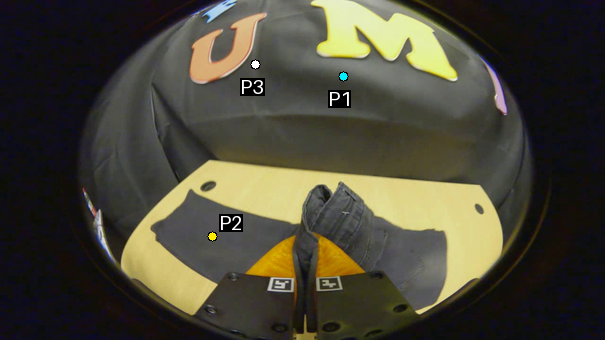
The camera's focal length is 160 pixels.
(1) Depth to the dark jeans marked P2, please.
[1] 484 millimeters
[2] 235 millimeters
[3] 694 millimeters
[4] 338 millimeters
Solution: [2]
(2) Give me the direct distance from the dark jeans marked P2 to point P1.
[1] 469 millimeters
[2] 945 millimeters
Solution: [1]
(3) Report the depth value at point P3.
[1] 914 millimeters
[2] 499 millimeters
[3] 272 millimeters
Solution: [3]
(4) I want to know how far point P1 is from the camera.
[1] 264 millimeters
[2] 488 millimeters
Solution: [1]
